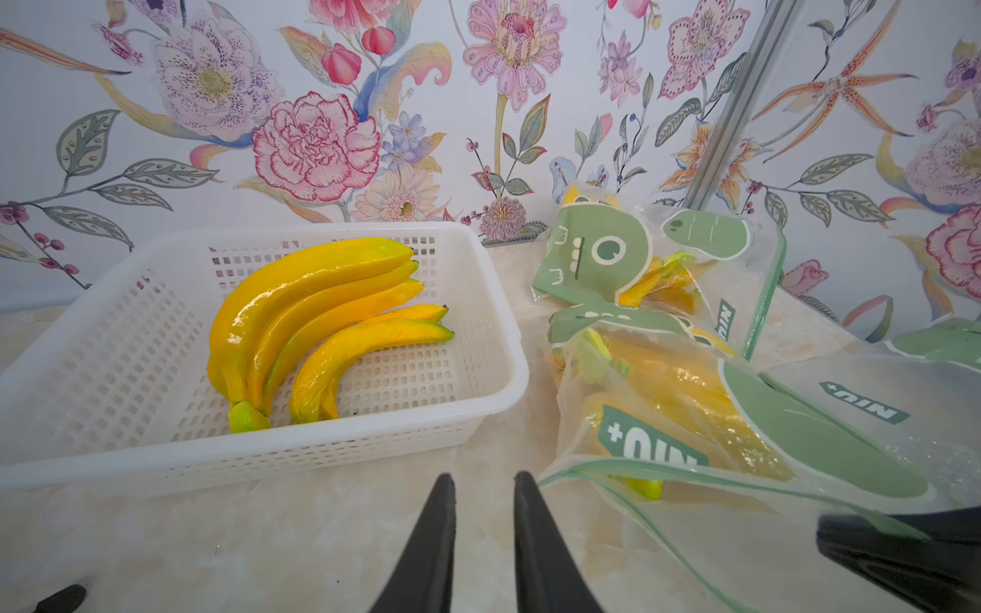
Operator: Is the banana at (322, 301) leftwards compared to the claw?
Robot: Yep.
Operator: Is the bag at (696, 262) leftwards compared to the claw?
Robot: Nope.
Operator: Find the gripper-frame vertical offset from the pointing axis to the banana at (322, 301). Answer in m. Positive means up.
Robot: -0.061
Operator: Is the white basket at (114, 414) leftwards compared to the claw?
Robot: Yep.
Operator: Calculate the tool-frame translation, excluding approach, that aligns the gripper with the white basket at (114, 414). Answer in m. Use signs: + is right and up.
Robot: (-0.298, -0.114)
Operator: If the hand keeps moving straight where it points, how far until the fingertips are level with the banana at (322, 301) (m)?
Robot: 0.227
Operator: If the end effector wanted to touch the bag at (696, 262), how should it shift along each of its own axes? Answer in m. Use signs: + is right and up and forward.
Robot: (0.259, -0.067, 0.333)
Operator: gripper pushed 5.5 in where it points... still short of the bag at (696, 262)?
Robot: Yep.
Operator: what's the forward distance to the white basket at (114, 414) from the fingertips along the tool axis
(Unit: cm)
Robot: 14.4
